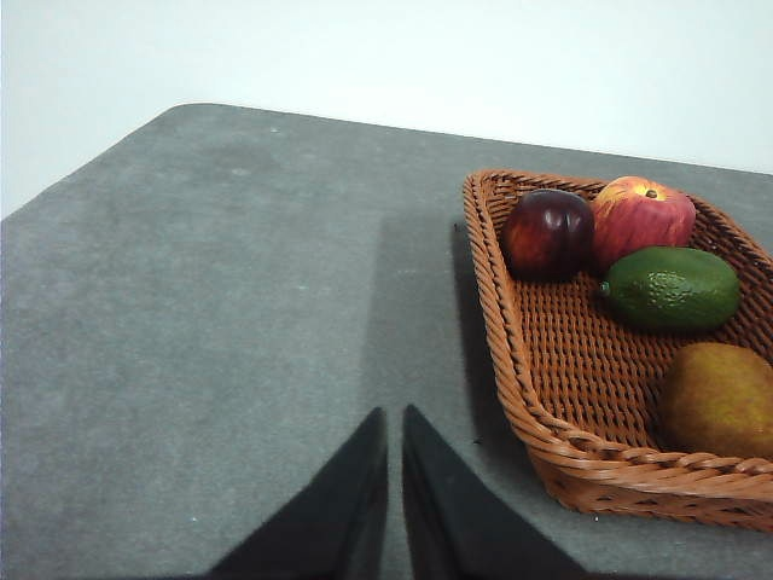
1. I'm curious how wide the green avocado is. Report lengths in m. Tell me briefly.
About 0.053 m across.
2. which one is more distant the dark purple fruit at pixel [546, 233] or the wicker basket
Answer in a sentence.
The dark purple fruit is farther.
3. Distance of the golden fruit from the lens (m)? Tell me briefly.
Somewhere near 0.246 m.
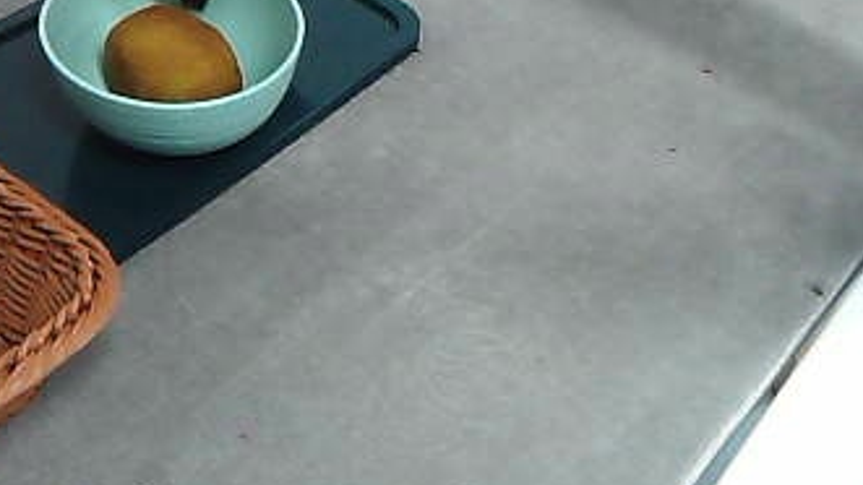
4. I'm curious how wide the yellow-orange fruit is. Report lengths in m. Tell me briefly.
About 0.061 m across.
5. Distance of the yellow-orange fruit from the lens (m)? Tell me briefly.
Somewhere near 0.555 m.
